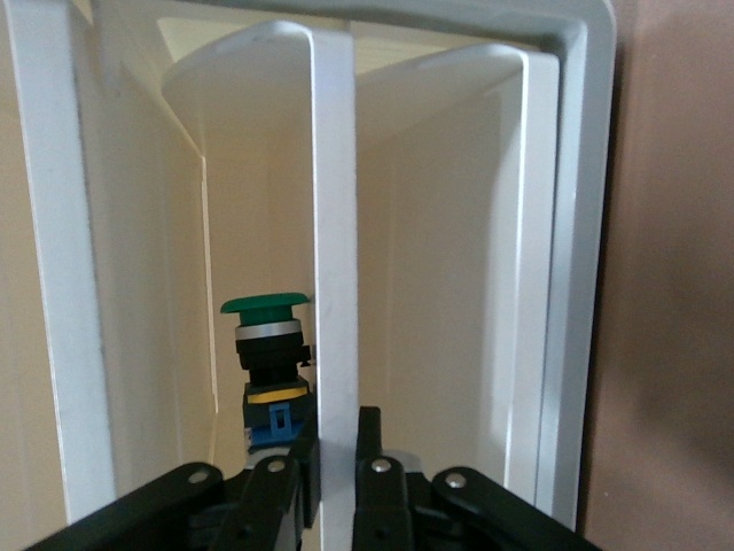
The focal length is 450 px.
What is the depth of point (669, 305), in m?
0.12
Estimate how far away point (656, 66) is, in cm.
12.7
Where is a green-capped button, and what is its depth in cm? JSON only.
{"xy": [264, 309], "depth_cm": 20.3}
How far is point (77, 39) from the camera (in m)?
0.11
